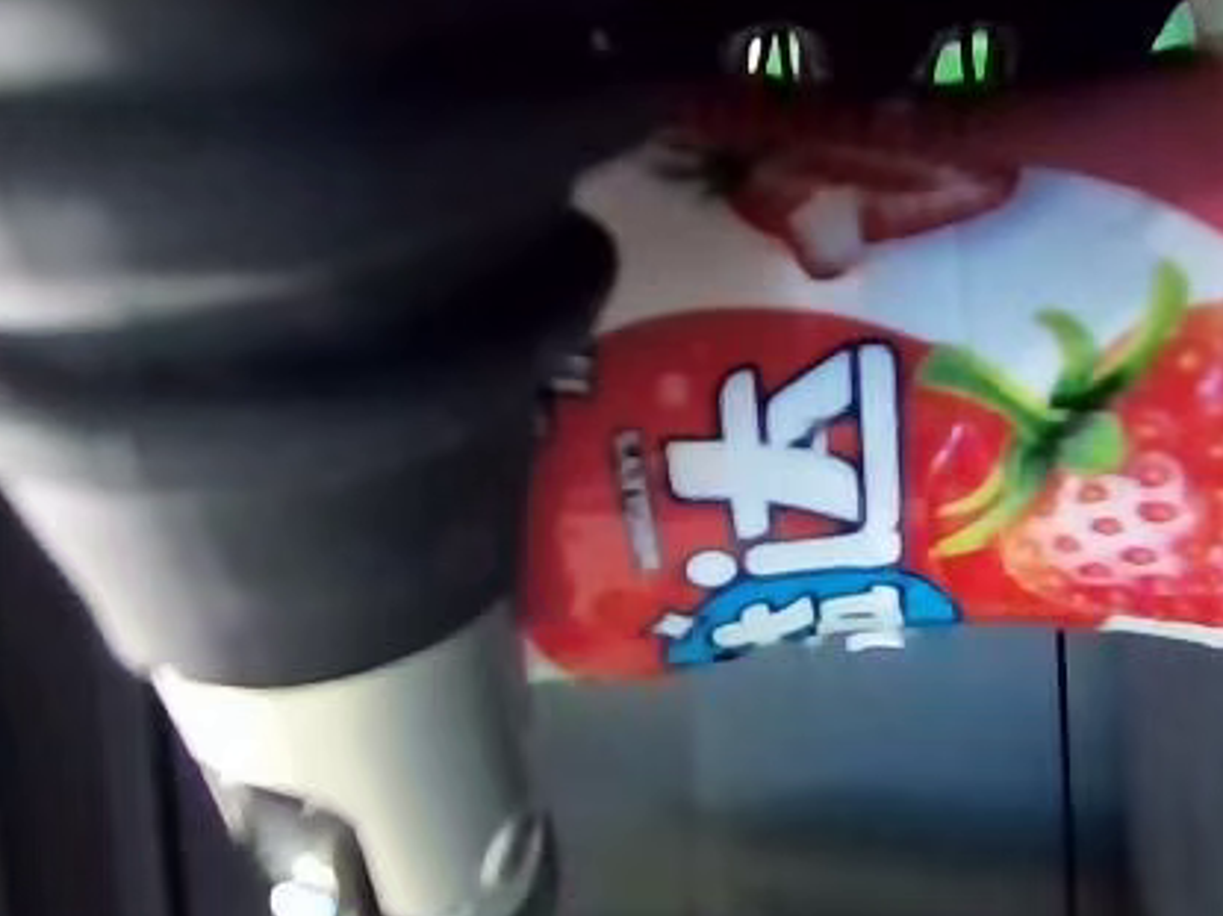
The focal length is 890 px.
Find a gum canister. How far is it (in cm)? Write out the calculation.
Location: (1159, 428)
Edges: (1021, 96), (1036, 623)
Apparent size = sqrt((1036 - 1021)**2 + (623 - 96)**2) = 527 px
Real size ~ 4.7 cm
Distance = focal length * real size / apparent size = 890 * 4.7 / 527 = 7.9 cm
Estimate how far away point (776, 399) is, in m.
0.079
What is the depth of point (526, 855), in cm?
8.5
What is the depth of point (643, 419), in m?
0.079
